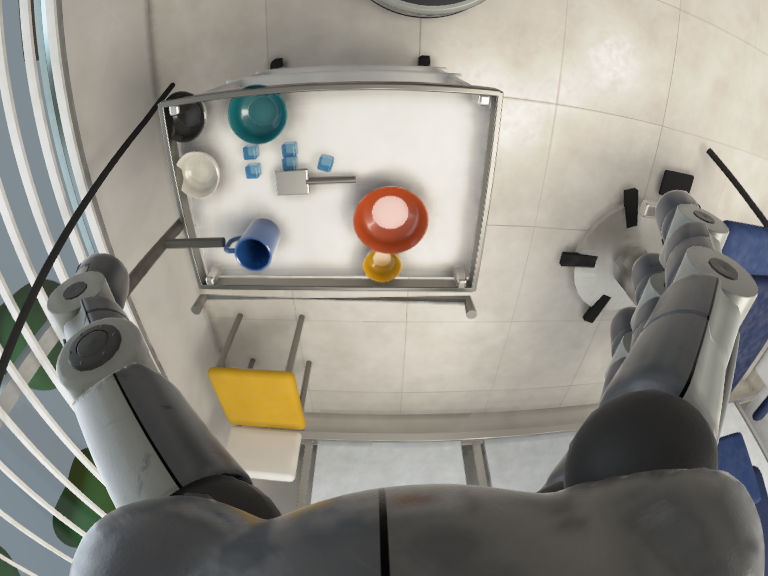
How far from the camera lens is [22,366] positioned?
763mm

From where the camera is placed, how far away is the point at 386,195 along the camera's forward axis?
78.2 cm

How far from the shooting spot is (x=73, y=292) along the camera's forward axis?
108 millimetres

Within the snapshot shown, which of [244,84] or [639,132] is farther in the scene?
[639,132]

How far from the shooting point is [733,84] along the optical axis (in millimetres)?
1245

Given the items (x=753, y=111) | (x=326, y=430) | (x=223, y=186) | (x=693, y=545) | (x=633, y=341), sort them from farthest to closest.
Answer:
(x=326, y=430) > (x=753, y=111) > (x=223, y=186) > (x=633, y=341) > (x=693, y=545)

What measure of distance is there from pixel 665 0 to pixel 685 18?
0.466ft

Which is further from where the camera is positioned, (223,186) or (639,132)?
(639,132)

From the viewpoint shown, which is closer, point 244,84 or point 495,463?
point 244,84

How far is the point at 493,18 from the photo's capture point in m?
1.240

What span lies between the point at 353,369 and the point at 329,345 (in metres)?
0.240

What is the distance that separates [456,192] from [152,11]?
1530 millimetres

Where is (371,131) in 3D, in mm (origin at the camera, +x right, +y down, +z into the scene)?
(-24, -300, 711)

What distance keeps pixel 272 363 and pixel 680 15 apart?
2.925m

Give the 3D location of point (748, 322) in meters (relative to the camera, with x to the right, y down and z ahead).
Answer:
(1.406, 0.133, 1.045)

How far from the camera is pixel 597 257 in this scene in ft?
5.936

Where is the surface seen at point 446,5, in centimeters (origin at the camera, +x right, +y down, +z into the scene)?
(20.1, -90.8, 102.2)

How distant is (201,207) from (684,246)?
2.882ft

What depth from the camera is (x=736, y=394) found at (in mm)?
2526

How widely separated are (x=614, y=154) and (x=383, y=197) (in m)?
1.394

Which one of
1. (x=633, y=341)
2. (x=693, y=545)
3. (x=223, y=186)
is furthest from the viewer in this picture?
(x=223, y=186)

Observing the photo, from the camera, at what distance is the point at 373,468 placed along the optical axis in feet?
7.358

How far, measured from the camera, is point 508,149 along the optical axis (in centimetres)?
156.6
